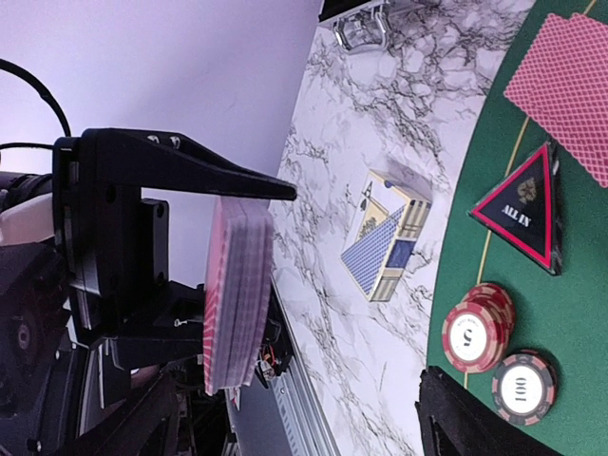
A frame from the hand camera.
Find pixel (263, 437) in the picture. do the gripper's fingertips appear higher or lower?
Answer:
The gripper's fingertips are higher in the picture.
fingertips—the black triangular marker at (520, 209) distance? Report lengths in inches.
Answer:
I estimate 5.4 inches.
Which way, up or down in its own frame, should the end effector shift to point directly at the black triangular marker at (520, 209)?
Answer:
Go up.
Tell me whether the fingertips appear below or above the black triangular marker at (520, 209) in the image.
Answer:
In the image, the fingertips are below the black triangular marker at (520, 209).
